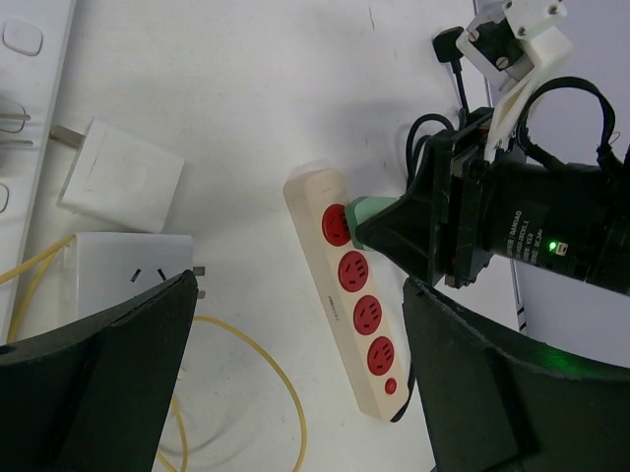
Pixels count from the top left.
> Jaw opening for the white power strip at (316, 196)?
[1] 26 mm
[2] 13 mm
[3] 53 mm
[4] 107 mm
[3] 53 mm
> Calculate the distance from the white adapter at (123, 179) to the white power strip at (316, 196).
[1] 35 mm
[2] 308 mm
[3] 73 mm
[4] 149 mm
[4] 149 mm
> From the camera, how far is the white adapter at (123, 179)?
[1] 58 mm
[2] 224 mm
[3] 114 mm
[2] 224 mm
